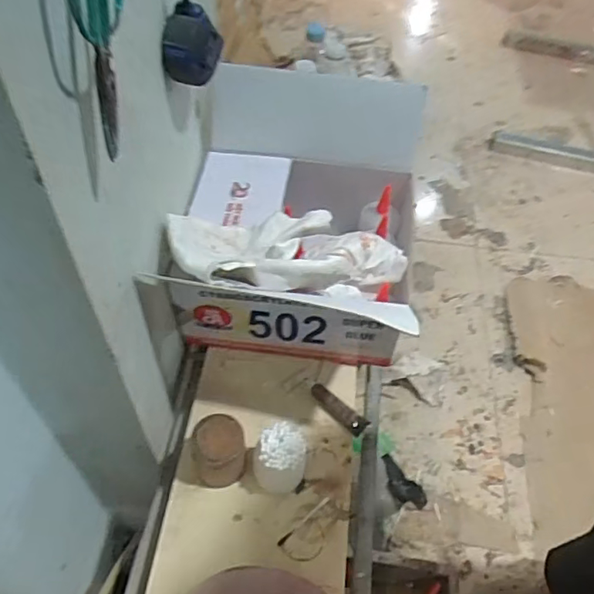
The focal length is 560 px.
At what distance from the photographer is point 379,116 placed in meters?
0.872

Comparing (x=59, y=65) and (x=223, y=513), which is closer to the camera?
(x=59, y=65)

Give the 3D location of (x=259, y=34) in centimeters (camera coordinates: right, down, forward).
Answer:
(-13.2, -93.0, 199.2)

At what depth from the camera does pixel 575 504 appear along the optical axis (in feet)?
3.700

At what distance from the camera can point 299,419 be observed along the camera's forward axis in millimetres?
690

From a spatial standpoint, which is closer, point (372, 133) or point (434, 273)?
point (372, 133)

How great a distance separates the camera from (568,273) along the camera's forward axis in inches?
60.62

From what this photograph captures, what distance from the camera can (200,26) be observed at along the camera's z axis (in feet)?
1.742

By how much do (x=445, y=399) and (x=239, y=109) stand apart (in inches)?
32.82

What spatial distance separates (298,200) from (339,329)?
0.665 ft

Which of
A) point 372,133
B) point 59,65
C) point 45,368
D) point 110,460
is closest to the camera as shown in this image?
point 59,65

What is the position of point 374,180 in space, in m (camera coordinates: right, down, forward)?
(0.107, -0.159, 0.770)

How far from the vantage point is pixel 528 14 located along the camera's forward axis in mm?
2238

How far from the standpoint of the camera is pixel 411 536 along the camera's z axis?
1.089 m

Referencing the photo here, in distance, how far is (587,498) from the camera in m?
1.131

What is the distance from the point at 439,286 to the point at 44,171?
1263mm

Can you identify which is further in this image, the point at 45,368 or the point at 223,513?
the point at 223,513

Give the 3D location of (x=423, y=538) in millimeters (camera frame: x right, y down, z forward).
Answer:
(247, 471, 1089)

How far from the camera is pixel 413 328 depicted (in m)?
0.536

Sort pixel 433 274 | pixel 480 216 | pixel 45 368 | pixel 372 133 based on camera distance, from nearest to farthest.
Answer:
pixel 45 368, pixel 372 133, pixel 433 274, pixel 480 216

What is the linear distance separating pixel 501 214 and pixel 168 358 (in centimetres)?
130.0

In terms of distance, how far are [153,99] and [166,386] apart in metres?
0.331

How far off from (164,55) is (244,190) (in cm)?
19.9
